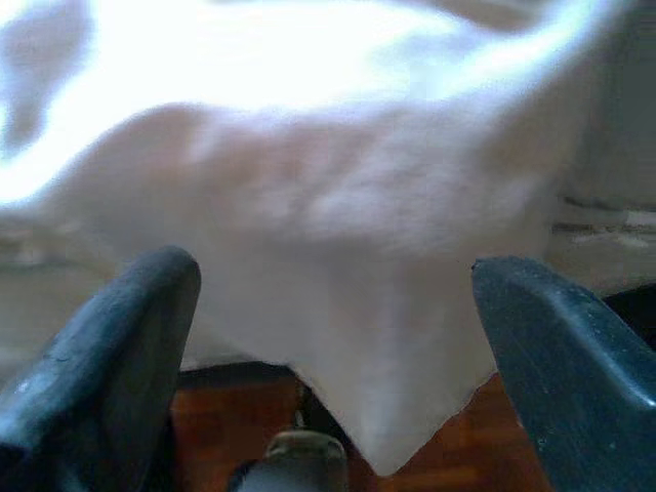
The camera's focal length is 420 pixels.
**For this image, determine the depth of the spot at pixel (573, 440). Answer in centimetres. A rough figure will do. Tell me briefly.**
Approximately 7 cm.

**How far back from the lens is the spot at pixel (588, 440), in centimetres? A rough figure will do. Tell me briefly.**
Approximately 6 cm.

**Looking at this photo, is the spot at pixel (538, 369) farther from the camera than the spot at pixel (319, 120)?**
no

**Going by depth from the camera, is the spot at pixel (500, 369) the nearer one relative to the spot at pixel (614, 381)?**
no

